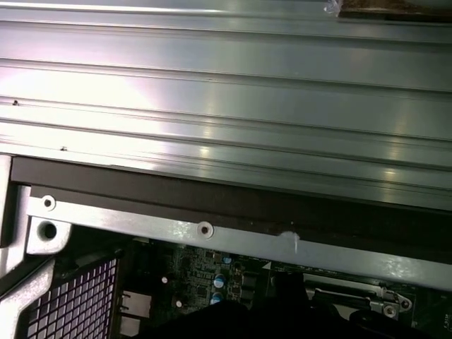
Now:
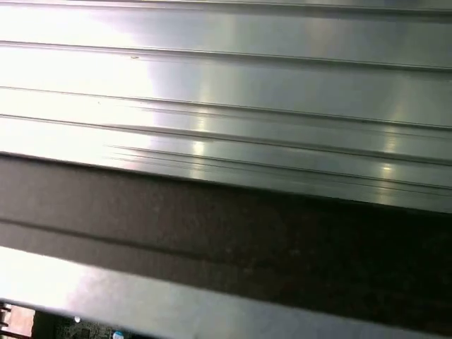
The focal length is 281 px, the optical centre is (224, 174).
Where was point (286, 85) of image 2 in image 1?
[347, 107]
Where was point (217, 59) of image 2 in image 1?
[286, 84]
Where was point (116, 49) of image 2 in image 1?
[195, 73]
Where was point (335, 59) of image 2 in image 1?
[390, 86]
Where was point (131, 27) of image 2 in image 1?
[209, 55]
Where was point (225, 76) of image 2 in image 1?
[294, 99]
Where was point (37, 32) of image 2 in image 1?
[122, 57]
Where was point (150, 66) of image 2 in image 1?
[226, 89]
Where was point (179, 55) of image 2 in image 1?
[252, 80]
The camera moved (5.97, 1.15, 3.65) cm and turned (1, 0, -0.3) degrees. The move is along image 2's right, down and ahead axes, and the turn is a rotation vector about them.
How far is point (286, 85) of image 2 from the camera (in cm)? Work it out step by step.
Same point in image 1: (347, 107)
Lens distortion: small
Corrected for the turn = (347, 107) rotated by (-1, 0, 0.3) degrees = (347, 113)
Parallax in x = 347 - 286 = 61 px
Pixels from centre = 347 - 224 = 123 px
Depth = (focal length · move right - pixels from centre · move ahead) / parallax = (281 · 5.97 - 123 · 3.65) / 61 = (1677.57 - 448.95) / 61 = 1228.62 / 61 = 20.1 cm
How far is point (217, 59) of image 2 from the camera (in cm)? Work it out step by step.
Same point in image 1: (286, 84)
Lens distortion: small
Corrected for the turn = (286, 84) rotated by (-1, 0, 0.3) degrees = (286, 90)
Parallax in x = 286 - 217 = 69 px
Pixels from centre = 286 - 224 = 62 px
Depth = (focal length · move right - pixels from centre · move ahead) / parallax = (281 · 5.97 - 62 · 3.65) / 69 = (1677.57 - 226.3) / 69 = 1451.27 / 69 = 21.0 cm
